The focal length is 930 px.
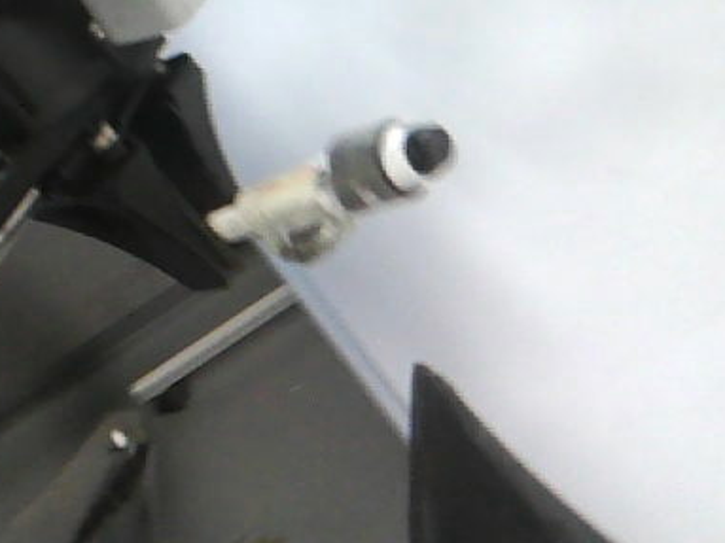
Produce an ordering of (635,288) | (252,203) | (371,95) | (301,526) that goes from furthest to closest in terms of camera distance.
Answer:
(301,526) > (371,95) > (635,288) > (252,203)

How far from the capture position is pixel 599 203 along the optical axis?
41.0 centimetres

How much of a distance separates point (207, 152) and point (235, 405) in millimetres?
1028

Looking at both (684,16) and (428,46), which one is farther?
(428,46)

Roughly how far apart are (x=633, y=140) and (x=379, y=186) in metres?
0.179

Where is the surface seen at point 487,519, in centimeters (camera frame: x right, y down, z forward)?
(1.1, 2.2, 8.7)

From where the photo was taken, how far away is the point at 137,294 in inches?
50.37

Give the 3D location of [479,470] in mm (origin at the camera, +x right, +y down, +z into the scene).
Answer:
(11, 19, 95)

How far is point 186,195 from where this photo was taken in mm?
298

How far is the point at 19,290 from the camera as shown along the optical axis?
1129 mm

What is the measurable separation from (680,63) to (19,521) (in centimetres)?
34.0

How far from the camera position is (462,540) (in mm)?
93

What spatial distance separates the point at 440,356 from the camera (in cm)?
50.6

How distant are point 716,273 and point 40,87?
0.260 m

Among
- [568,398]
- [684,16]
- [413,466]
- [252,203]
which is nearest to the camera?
[413,466]

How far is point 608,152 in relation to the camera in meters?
0.402

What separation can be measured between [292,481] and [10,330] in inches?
16.21

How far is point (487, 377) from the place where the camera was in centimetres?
48.1

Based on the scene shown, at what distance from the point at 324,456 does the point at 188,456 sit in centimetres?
18.7

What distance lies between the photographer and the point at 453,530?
9.6cm

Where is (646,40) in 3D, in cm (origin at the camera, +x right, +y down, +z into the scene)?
(11.1, -9.2, 37.9)

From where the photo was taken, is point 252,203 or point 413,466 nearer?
point 413,466

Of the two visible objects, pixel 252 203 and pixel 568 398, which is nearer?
pixel 252 203
